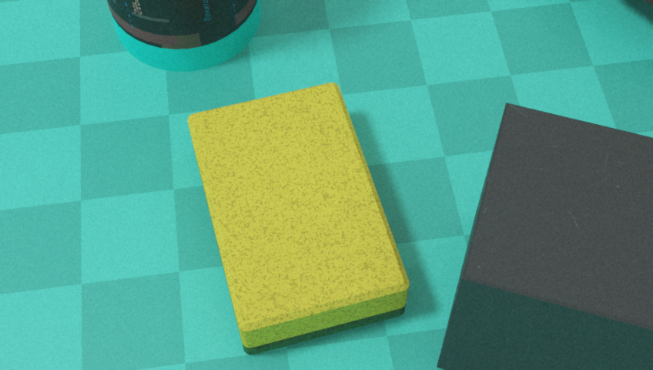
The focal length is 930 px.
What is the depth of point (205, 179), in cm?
34.0
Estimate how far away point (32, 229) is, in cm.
35.7
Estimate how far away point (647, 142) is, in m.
0.289
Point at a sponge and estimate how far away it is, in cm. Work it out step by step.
Position in the image: (296, 218)
Endpoints: (271, 95), (330, 334)
Size in pixels = sqrt((330 - 271)**2 + (334 - 95)**2) = 246 px
True size ~ 9.4 cm
Distance from the camera = focal length * true size / size in pixels = 930 * 9.4 / 246 = 35.5 cm
